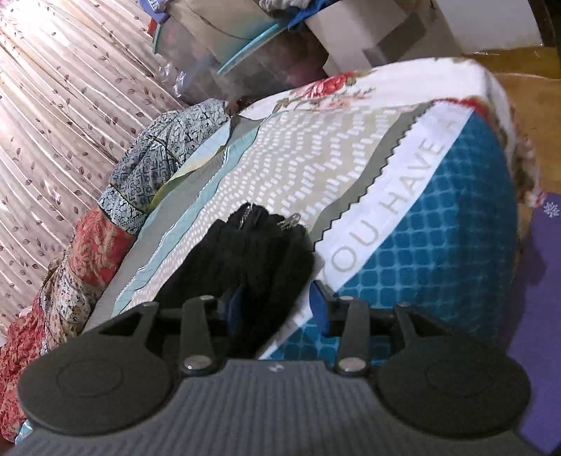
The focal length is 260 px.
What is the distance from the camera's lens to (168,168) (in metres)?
0.711

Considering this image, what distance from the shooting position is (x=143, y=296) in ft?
1.399

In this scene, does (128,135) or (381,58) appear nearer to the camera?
(381,58)

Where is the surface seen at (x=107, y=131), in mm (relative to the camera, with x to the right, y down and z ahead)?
(-871, -503, 1035)

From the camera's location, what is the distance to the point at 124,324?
0.241 feet

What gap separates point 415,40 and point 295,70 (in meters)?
0.275

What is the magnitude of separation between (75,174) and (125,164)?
603 millimetres

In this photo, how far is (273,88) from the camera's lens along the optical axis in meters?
0.609

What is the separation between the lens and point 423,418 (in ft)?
0.119

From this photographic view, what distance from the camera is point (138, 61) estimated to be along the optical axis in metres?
0.974

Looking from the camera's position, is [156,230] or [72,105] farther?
[72,105]

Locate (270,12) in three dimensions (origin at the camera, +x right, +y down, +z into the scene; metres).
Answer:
(-0.021, -0.426, 0.376)

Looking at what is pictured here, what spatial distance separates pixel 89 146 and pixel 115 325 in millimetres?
1384

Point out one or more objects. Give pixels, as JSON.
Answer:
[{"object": "pants", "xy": [255, 245]}, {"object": "purple mat", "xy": [540, 315]}, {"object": "curtain", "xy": [52, 105]}]

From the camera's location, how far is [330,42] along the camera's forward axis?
0.393 meters

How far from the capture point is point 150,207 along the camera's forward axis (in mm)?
719

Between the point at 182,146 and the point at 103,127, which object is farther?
the point at 103,127

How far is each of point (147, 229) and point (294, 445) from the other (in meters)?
0.737
